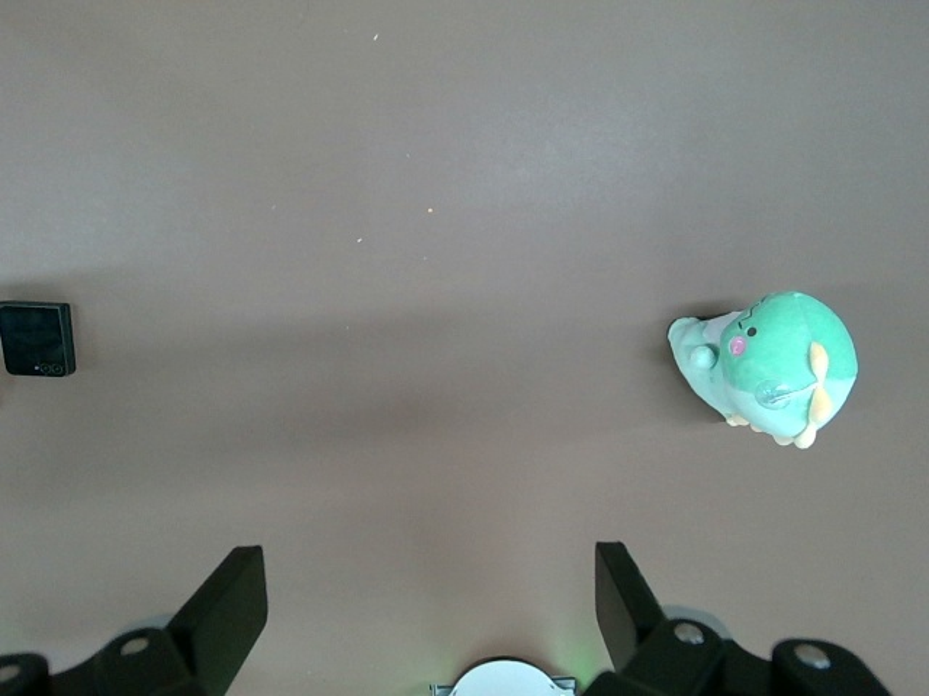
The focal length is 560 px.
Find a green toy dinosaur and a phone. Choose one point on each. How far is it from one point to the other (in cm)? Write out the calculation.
Green toy dinosaur: at (771, 364), depth ≈ 46.0 cm
Phone: at (38, 340), depth ≈ 63.0 cm
Gap in the image plane ≈ 73.7 cm
Depth gap = 63.0 - 46.0 = 17.0 cm
Total distance = √(gap in the image plane² + depth gap²) = √(73.7² + 17.0²) = 75.6 cm
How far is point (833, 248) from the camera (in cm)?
59.5
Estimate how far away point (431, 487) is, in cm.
67.3
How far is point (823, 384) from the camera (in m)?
0.45
